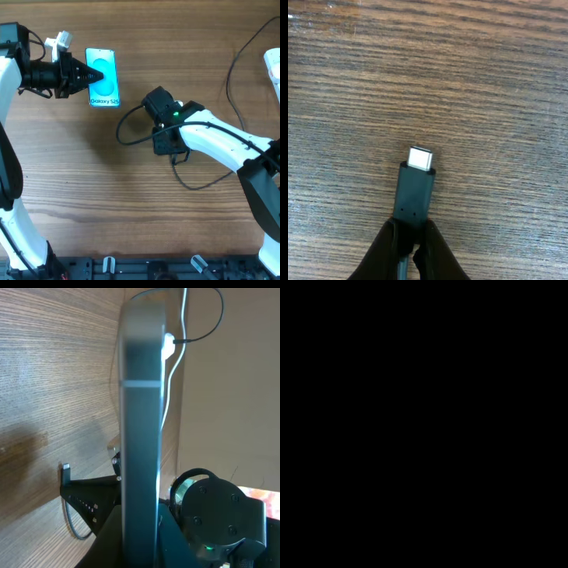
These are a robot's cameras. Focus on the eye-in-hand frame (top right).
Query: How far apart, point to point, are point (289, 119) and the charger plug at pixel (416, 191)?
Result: Looks like 4.9 cm.
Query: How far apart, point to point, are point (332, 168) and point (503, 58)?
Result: Looks like 6.8 cm.
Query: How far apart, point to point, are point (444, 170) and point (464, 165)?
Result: Looks like 0.7 cm.
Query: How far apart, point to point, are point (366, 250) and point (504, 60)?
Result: Looks like 8.5 cm.
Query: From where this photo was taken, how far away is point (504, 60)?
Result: 8.1 cm.
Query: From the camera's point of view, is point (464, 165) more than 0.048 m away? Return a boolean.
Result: true
